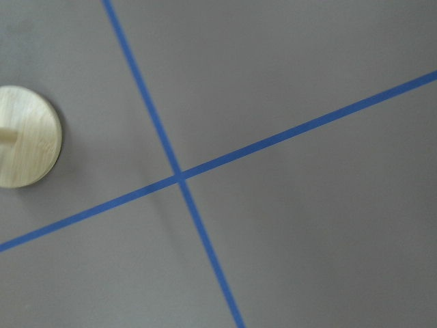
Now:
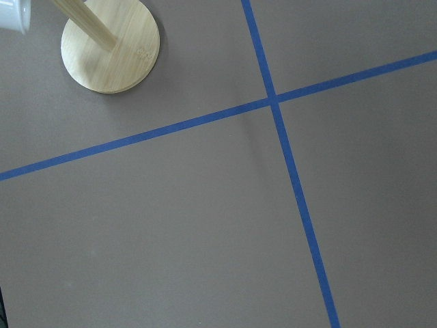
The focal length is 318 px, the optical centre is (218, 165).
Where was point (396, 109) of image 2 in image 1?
[297, 174]
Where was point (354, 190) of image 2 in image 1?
[265, 257]
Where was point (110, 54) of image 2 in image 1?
[13, 149]
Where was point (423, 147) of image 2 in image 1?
[325, 208]
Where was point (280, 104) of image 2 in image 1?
[186, 180]
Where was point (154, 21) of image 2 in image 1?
[51, 113]
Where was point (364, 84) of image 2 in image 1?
[264, 152]
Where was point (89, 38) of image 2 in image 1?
out of view
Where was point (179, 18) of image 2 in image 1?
[77, 102]
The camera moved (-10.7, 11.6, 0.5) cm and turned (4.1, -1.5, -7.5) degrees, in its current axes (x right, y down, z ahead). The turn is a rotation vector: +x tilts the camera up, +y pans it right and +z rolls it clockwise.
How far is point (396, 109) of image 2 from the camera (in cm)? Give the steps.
Same point in image 1: (297, 174)
Lens distortion: small
With the camera's turn undone = (297, 174) rotated by (-4.1, 1.5, 7.5) degrees = (303, 208)
Shift in y = 208 - 109 = 99 px
Pixels from centre = 208 - 165 = 43 px
Depth = (focal length · move down - pixels from centre · move ahead) / shift = (318 · 11.6 - 43 · 0.5) / 99 = (3688.8 - 21.5) / 99 = 3667.3 / 99 = 37.0 cm
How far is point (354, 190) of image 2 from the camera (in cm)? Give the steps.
Same point in image 1: (265, 257)
Lens distortion: small
With the camera's turn undone = (265, 257) rotated by (-4.1, 1.5, 7.5) degrees = (260, 289)
Shift in y = 289 - 190 = 99 px
Pixels from centre = 289 - 165 = 124 px
Depth = (focal length · move down - pixels from centre · move ahead) / shift = (318 · 11.6 - 124 · 0.5) / 99 = (3688.8 - 62) / 99 = 3626.8 / 99 = 36.6 cm
